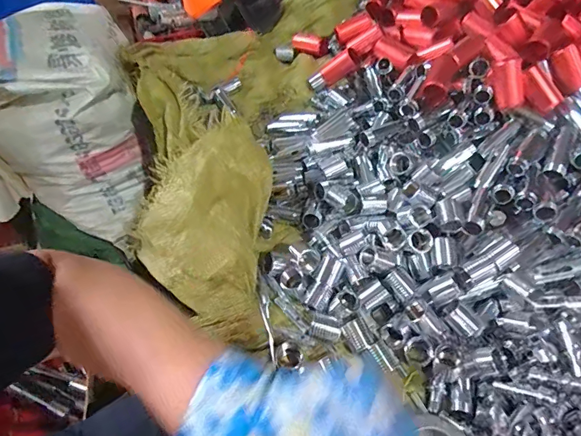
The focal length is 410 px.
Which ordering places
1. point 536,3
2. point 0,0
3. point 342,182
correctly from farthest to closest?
point 0,0
point 536,3
point 342,182

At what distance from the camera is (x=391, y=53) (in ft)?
2.07

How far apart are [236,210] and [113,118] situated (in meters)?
0.31

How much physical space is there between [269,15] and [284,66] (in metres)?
0.10

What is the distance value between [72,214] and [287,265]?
46.9 cm

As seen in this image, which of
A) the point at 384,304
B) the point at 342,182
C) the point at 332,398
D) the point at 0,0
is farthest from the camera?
the point at 0,0

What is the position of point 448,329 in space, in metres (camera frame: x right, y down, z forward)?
(0.170, 0.120, 0.439)

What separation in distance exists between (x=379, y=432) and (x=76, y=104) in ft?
1.95

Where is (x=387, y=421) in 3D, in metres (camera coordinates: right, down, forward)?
(0.043, 0.091, 0.181)

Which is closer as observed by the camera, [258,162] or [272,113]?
[258,162]

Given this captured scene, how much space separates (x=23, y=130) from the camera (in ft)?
2.00

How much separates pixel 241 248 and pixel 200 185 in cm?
8.6

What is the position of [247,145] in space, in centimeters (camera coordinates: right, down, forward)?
(-5.3, -8.9, 50.1)

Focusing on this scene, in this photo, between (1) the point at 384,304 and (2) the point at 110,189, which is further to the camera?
(2) the point at 110,189

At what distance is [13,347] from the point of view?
303 millimetres

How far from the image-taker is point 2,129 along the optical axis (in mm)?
619

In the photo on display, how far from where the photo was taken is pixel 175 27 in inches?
30.33

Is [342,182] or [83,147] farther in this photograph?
[83,147]

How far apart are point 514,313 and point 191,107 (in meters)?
0.48

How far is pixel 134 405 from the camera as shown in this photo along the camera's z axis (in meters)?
0.53

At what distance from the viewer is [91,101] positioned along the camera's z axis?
0.59 meters

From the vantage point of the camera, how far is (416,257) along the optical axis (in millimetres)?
485

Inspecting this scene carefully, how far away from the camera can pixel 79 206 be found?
727 millimetres
